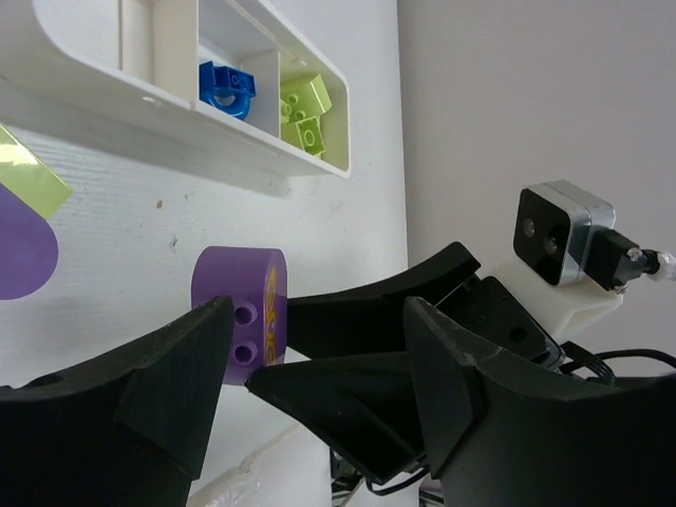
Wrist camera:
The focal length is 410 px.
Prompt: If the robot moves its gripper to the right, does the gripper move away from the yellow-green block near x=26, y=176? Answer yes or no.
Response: Yes.

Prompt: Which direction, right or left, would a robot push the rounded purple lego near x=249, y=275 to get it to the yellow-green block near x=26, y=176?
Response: Left.

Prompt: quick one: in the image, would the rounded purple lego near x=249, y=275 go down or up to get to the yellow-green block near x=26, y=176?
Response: Up.

